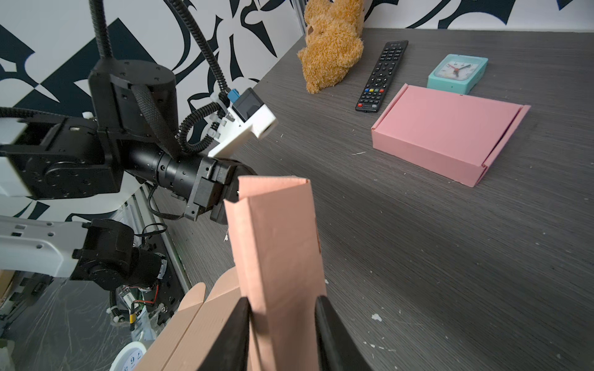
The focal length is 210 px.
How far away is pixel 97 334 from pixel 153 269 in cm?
18.1

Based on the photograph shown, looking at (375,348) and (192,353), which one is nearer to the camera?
(192,353)

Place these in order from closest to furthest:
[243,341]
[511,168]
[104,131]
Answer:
[243,341]
[104,131]
[511,168]

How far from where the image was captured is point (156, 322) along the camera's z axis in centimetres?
36.5

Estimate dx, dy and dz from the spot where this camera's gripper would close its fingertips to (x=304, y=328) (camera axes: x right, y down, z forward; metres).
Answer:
(0.011, 0.011, 0.002)

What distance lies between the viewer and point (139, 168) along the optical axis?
24.4 centimetres

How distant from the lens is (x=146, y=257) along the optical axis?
395 millimetres

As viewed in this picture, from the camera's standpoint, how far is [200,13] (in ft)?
1.810

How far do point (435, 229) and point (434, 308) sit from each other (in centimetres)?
8.9

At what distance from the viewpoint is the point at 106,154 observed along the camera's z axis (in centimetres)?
22.4

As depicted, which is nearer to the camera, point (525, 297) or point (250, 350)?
point (250, 350)

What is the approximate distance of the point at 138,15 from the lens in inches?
18.94

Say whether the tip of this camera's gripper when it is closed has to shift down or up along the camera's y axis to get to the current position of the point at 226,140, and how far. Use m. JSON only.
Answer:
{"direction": "up", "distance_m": 0.100}

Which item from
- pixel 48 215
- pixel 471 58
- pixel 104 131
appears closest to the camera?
pixel 104 131

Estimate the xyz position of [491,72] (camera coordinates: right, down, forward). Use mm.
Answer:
(347, -180, 347)

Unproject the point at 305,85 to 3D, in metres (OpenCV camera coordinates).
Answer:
(0.056, -0.250, 0.544)

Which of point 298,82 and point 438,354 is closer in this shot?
point 438,354

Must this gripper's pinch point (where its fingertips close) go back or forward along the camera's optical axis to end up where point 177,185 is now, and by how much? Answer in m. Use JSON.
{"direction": "forward", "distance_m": 0.146}

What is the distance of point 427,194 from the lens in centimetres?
29.6

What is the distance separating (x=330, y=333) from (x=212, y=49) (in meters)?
0.718

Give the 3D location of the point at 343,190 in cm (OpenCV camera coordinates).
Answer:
(10.1, 0.5, 35.4)

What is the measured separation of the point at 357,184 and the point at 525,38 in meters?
0.364

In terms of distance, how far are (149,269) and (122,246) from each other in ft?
0.239

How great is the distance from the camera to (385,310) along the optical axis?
0.251 m

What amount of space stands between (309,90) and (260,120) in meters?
0.329

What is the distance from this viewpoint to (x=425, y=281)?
0.818 ft

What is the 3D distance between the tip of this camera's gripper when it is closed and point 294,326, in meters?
0.010
